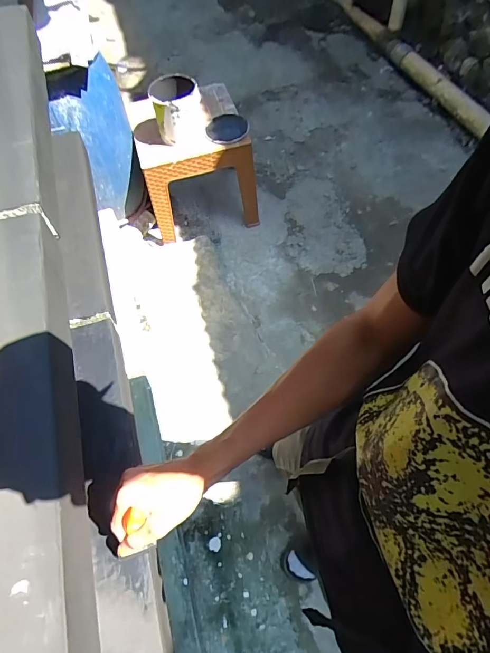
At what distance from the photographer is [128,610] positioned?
1.721 ft

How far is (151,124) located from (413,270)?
64.62 inches

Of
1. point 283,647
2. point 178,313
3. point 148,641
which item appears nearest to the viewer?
point 148,641

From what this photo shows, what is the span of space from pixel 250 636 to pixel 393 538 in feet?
3.698

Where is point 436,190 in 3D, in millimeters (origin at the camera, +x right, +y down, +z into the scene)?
(1079, -764, 2170)

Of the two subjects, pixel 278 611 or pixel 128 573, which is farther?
pixel 278 611

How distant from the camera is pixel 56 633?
0.291m

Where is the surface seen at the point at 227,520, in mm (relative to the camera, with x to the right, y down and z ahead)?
(-58, 652, 1298)

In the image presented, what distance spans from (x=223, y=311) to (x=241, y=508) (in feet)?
2.580

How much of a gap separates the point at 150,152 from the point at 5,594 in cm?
152.1

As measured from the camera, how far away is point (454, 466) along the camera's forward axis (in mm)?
241

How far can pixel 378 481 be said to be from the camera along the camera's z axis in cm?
30.4

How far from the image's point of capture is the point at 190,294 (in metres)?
1.703

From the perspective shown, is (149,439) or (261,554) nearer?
(149,439)

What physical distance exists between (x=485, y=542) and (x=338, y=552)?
0.678ft

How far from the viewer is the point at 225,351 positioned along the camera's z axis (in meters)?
1.616

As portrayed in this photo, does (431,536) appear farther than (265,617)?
No

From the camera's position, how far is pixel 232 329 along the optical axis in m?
1.659

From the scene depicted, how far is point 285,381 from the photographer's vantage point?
42.8 cm

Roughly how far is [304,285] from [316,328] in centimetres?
24.9

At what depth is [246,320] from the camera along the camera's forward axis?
5.530ft

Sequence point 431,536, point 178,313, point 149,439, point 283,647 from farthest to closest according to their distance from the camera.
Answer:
point 178,313, point 283,647, point 149,439, point 431,536

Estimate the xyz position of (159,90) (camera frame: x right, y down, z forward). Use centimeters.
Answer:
(-31.7, -87.9, 143.6)
